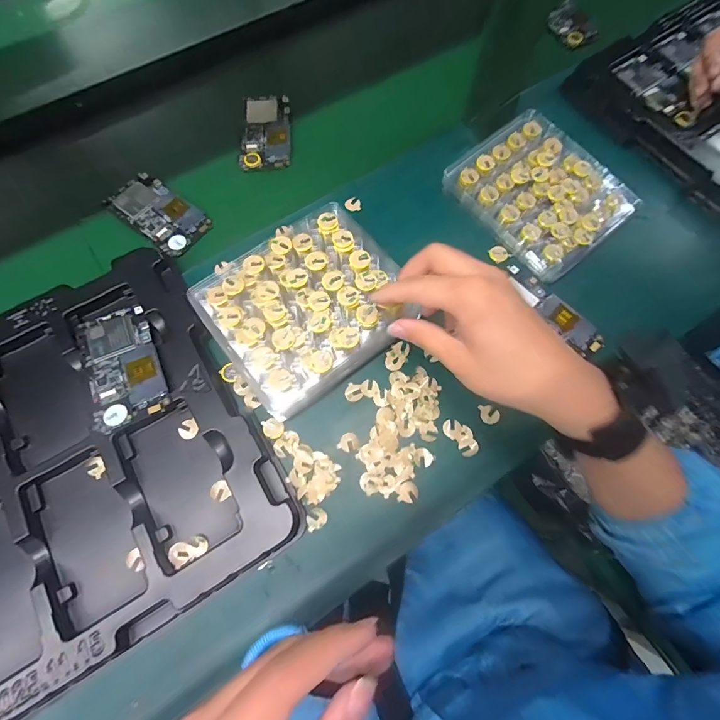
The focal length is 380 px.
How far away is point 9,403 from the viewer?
14.00 inches

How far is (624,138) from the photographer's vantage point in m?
0.493

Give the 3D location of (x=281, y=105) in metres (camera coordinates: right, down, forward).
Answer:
(-0.105, -0.340, 0.502)

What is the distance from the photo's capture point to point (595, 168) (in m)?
0.420

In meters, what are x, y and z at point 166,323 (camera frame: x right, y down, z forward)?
(-0.197, -0.037, 0.381)

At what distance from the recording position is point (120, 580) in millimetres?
307

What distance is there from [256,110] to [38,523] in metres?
0.520

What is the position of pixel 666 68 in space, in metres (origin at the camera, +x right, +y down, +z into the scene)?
(0.394, -0.375, 0.484)

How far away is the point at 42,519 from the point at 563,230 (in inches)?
22.30

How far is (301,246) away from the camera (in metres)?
0.363

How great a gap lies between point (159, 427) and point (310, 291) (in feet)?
0.610

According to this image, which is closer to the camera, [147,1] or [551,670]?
[551,670]

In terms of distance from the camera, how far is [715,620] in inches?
10.95

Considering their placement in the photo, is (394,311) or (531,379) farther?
(394,311)

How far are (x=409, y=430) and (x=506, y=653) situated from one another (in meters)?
0.235

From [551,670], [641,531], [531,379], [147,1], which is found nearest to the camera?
[531,379]

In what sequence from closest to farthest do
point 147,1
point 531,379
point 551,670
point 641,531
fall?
point 531,379
point 641,531
point 551,670
point 147,1

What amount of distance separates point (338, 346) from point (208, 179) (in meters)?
0.300

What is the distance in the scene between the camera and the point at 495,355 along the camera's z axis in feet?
0.841

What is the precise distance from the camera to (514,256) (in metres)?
0.421

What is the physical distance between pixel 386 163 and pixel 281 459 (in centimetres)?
38.1

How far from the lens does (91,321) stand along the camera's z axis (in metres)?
0.372

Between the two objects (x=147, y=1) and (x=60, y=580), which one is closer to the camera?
(x=60, y=580)
